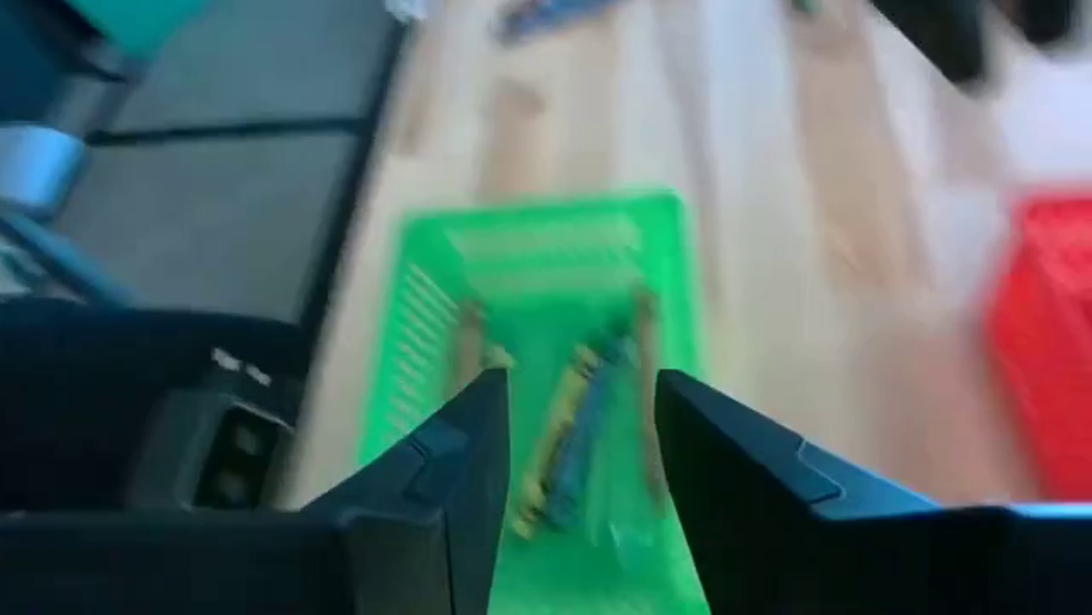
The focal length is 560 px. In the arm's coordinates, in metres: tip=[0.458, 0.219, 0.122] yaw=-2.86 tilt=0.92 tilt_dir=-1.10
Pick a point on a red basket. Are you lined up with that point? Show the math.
Red basket: pixel (1041, 310)
Spot straight below the gripper: (644, 512)
Error right in the picture ≈ 0.134 m
Error up in the picture ≈ 0.050 m
Picture right, in the arm's axes = (cos(yaw), sin(yaw)) = (cos(-2.86), sin(-2.86)) = (-0.961, -0.278)
Picture up, in the arm's axes = (-sin(yaw), cos(yaw)) = (0.278, -0.961)
Move = error right · picture right + error up · picture up = 0.134 · (-0.961, -0.278) + 0.050 · (0.278, -0.961) = (-0.115, -0.085) m
Goal = tip + move = (0.458, 0.219) + (-0.115, -0.085) = (0.343, 0.134) m
Distance to move = √((-0.115)² + (-0.085)²) = 0.143 m
Lined up (within 0.02 m)? 0.143 ≥ 0.02, so no
